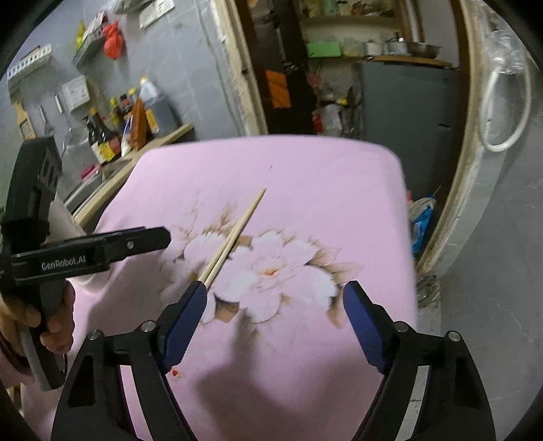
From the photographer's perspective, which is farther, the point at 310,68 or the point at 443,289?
the point at 310,68

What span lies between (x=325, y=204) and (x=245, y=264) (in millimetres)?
102

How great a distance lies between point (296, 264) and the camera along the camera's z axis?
0.174 m

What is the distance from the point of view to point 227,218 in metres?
0.236

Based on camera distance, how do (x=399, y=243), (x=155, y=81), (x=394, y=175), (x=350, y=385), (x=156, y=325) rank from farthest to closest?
(x=155, y=81) > (x=394, y=175) > (x=399, y=243) > (x=350, y=385) > (x=156, y=325)

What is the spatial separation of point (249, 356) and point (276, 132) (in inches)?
29.39

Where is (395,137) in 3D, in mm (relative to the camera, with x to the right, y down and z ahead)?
(556, -416, 763)

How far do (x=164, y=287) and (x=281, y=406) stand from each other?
15.2 cm

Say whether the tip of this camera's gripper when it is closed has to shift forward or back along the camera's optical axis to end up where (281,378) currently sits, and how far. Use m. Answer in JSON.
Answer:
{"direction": "back", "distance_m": 0.021}

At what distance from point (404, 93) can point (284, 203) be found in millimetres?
836

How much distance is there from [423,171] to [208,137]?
1004 millimetres

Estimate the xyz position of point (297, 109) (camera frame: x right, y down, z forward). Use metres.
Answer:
(0.161, -0.803, 1.225)

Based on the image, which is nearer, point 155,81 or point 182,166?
point 182,166

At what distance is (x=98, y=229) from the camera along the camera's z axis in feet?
0.956

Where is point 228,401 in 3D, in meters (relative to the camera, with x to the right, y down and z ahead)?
(-0.030, 0.114, 0.101)

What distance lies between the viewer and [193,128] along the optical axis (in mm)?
671

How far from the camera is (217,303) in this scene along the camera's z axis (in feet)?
0.530

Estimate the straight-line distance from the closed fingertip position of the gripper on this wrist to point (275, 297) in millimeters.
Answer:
31

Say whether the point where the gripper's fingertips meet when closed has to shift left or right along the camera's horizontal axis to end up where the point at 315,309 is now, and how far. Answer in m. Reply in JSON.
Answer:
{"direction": "right", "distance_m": 0.030}

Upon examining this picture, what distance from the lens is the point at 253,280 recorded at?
172mm

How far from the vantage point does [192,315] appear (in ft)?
0.292

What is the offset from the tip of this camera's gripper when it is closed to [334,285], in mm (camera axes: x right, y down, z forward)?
(46, 6, 21)

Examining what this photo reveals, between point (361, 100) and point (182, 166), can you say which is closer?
point (182, 166)

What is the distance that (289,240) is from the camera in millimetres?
195

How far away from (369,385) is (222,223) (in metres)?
0.210

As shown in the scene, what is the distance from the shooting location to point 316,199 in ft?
0.728

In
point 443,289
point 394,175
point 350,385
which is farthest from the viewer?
point 443,289
